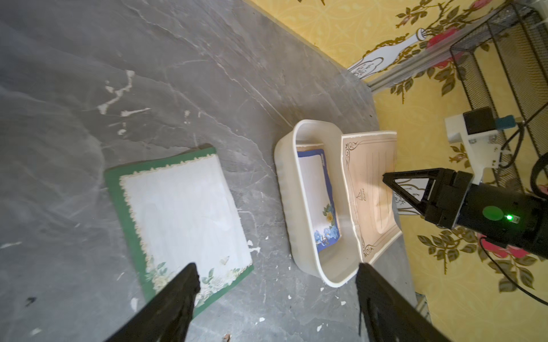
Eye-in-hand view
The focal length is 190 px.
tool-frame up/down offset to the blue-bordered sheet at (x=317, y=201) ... down by 0.132 meters
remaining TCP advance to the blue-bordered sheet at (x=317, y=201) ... 0.231 meters
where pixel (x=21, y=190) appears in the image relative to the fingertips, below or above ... above
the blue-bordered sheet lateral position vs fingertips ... right by 0.079 meters
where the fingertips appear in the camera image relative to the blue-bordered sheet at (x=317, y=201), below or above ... below
